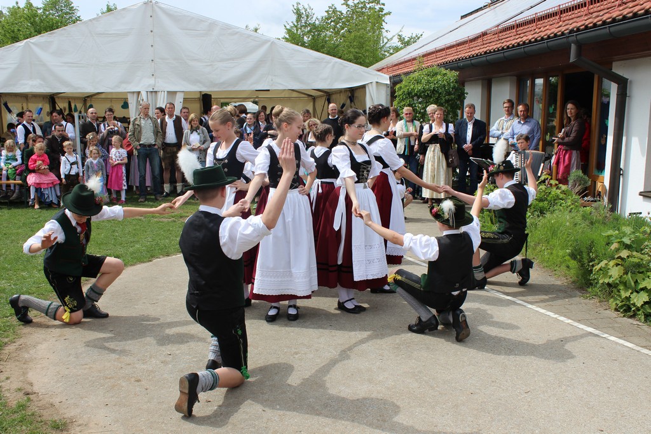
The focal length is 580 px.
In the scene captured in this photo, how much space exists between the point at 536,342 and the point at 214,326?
2.73m

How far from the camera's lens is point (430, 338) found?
5016 mm

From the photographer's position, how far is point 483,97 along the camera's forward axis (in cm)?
1445

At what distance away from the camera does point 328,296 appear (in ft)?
20.8

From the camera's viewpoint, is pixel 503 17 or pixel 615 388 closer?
pixel 615 388

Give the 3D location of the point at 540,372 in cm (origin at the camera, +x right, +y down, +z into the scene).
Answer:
(159, 115, 431)

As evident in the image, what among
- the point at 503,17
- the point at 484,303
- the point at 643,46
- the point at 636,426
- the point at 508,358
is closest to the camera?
the point at 636,426

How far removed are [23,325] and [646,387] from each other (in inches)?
202

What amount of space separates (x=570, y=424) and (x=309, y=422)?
5.28ft

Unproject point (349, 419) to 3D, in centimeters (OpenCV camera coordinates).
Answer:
(15, 128, 367)

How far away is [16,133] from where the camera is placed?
13.3m

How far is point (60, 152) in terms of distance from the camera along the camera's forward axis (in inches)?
485

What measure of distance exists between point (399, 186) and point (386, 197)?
668 mm

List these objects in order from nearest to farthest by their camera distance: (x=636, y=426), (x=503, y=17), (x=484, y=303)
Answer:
(x=636, y=426)
(x=484, y=303)
(x=503, y=17)

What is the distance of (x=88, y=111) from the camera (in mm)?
13836

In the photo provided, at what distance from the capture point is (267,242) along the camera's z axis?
5.29 m

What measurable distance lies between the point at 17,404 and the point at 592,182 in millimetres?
9501

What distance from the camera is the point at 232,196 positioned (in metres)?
5.79

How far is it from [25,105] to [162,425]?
17.5 metres

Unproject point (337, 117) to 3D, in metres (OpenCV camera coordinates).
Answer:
(0.26, -2.21, 12.98)

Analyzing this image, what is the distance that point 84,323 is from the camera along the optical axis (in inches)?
211

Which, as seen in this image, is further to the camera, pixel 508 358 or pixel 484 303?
pixel 484 303

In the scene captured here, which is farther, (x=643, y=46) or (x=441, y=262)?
(x=643, y=46)
